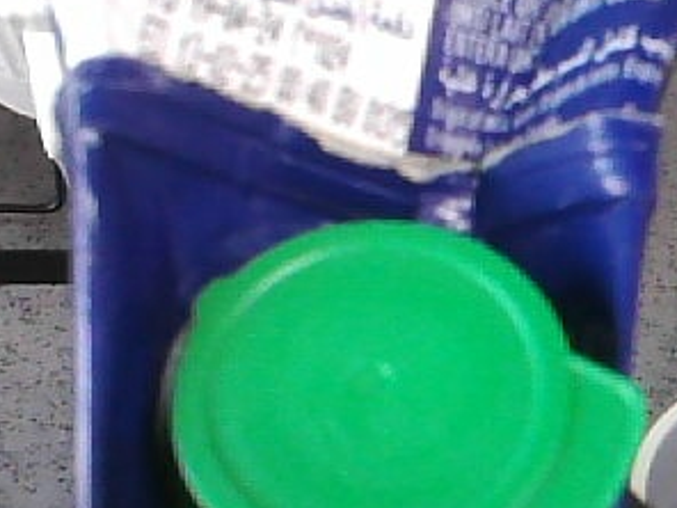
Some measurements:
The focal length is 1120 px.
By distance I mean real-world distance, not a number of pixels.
Measure pixel (94,83) to pixel (179,364), straight line. Roughly is fine. Write numbers in words. Answer: two centimetres
I'd like to know which is nearer the camera: pixel (3,3) or pixel (385,472). Answer: pixel (385,472)
I want to know how far pixel (264,282) is from the camera. Roughly is fine. Write numbers in words. Answer: eight centimetres
Tell me the distance from the viewpoint to pixel (94,83). Roughly is fine. Write numbers in words. Answer: eight centimetres
I want to know how far pixel (33,422) is from the camera. Roughly is fine. Write numbers in words. Answer: thirty-three centimetres
what depth is pixel (179,364) at
Roughly is fine. Write numbers in words. Answer: eight centimetres
Pixel (120,188) — depth? Roughly is fine. Write numbers in words. Answer: eight centimetres
